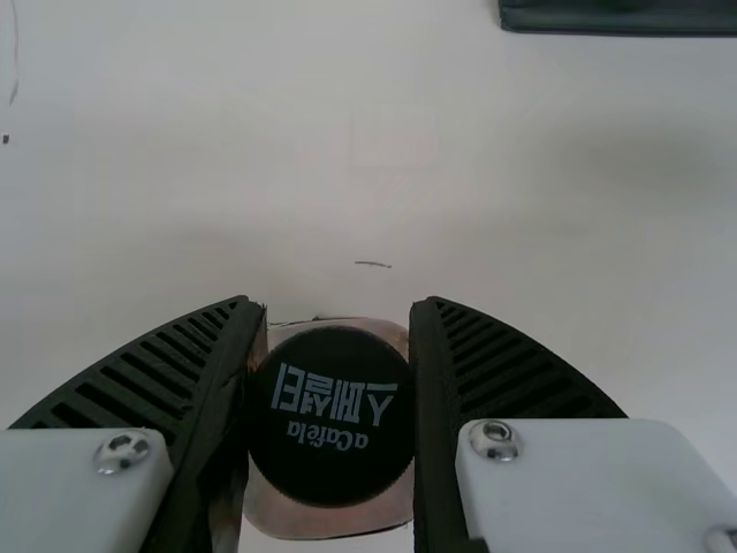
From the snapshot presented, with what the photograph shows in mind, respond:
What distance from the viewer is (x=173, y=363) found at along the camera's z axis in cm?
9.4

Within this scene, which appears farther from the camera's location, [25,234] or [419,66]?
[419,66]

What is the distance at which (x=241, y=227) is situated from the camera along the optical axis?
0.939ft

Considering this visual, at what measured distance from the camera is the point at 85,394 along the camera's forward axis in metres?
0.084

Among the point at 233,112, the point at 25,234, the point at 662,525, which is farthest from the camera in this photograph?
the point at 233,112

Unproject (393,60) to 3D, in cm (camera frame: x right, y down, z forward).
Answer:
(1.9, -15.8, 33.9)

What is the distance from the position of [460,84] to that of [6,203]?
0.317m

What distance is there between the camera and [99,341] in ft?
0.841

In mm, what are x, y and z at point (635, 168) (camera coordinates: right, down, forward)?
(196, -74, 327)

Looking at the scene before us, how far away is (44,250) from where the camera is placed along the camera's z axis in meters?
0.270

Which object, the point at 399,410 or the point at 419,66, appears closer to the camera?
the point at 399,410

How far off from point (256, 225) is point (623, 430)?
25.1 cm

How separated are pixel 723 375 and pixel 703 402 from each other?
0.98 inches

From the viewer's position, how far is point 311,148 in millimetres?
309

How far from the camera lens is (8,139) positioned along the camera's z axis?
292mm

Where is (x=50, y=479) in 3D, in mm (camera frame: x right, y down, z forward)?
(-44, 29, 61)

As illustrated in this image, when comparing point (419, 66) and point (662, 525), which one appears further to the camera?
point (419, 66)

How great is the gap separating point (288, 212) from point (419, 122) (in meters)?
0.117

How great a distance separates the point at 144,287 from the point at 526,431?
255 mm

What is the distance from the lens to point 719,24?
37.1cm

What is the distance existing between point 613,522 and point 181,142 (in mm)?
315

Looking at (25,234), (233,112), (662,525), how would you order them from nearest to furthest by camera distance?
(662,525)
(25,234)
(233,112)

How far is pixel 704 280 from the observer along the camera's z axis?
0.303 metres
